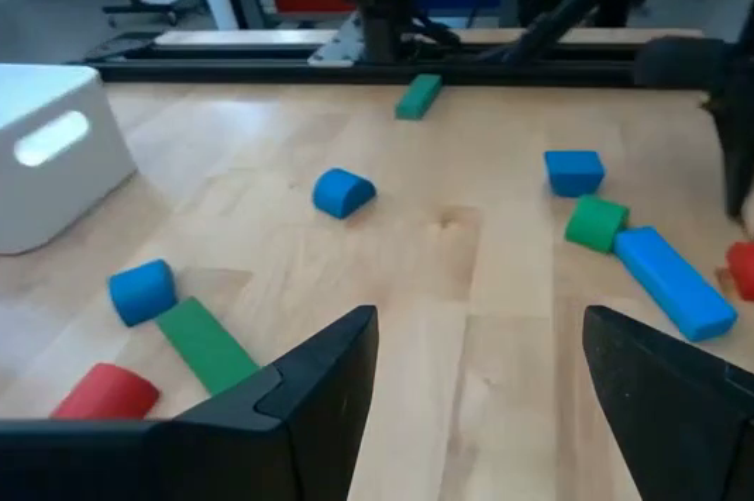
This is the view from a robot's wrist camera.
the blue block at (692, 303) lateral offset from jaws ... Right 0.123 m.
the green block at (220, 362) lateral offset from jaws ... Left 0.117 m.
